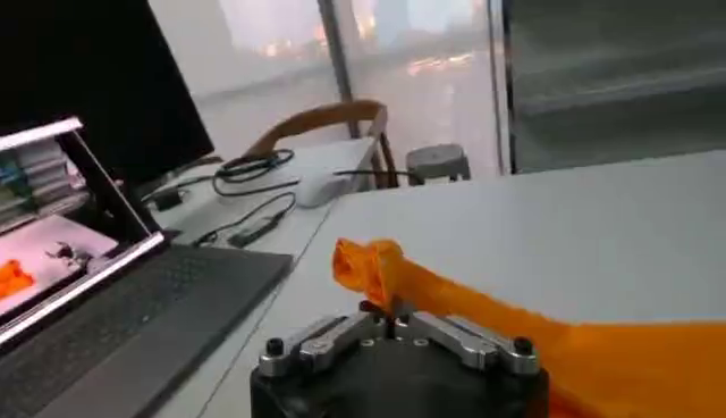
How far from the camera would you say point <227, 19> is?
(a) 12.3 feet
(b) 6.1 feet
b

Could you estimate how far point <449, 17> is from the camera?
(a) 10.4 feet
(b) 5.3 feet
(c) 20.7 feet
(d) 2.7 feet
b

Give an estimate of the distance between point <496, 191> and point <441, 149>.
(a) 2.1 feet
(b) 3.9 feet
b

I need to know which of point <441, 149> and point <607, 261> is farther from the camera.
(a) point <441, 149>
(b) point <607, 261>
a

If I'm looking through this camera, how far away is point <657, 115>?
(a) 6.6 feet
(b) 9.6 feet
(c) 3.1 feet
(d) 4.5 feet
d

